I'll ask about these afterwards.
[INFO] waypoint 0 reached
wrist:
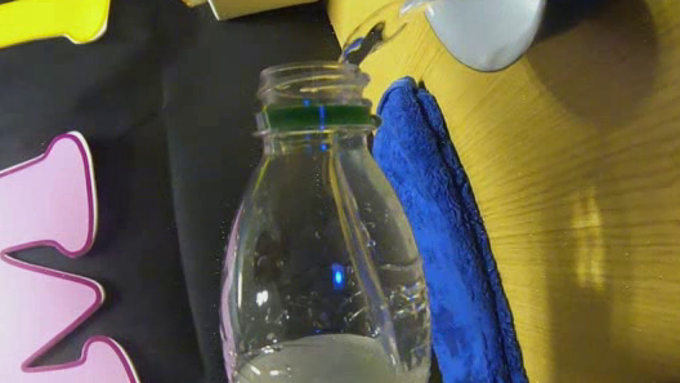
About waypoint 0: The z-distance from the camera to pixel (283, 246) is 0.091 m.
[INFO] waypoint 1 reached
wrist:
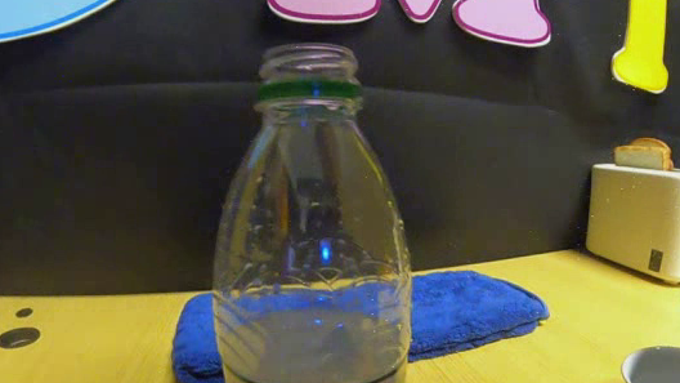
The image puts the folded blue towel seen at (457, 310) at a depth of 0.349 m.
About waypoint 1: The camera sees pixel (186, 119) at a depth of 0.364 m.
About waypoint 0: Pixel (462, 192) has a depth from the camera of 0.290 m.
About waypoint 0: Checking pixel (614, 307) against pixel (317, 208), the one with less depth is pixel (317, 208).
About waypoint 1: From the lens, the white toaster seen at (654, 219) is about 0.422 m away.
